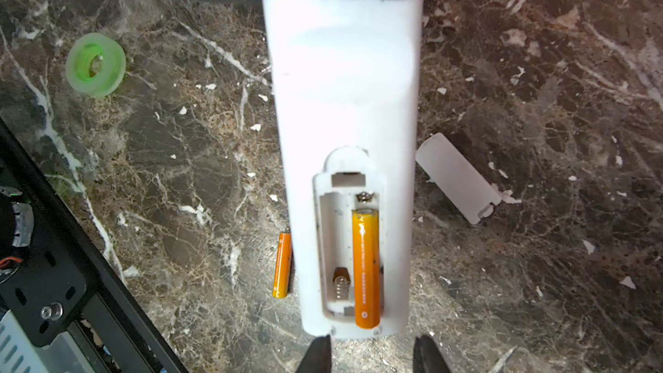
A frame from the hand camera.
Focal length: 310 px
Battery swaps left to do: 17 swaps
Q: The white battery cover at (456, 178) — how long is it?
A: 6.2 cm
Q: What does the white battery cover at (456, 178) measure across?
A: 2.6 cm
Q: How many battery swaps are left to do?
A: There are 17 swaps left to do.
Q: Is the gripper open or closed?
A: Open
Q: From the camera, how far is the remote control at (342, 84)?
A: 9.8 cm
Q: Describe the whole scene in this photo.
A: A white remote control lies face down on a brown marbled surface with its battery compartment open and one battery inside. Another battery lies to its left, and the loose cover lies to its right. A green ring sits at the upper left, and part of a black metal device shows at the lower left.
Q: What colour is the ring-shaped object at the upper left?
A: Light green
